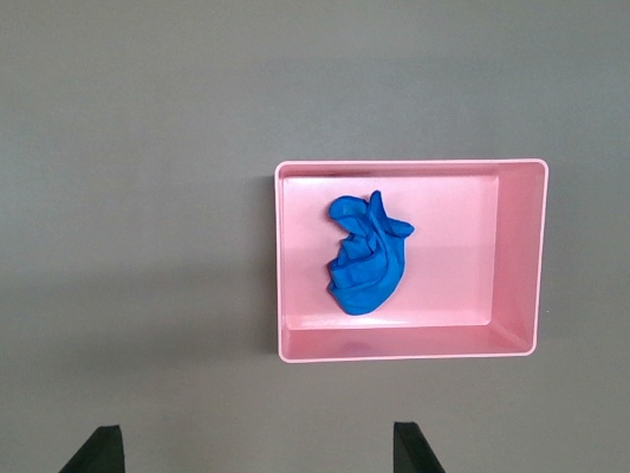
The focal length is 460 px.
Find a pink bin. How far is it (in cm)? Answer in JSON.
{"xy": [517, 257], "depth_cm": 58.9}
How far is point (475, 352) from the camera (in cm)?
57.5
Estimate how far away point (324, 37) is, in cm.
59.2
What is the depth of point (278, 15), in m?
0.587
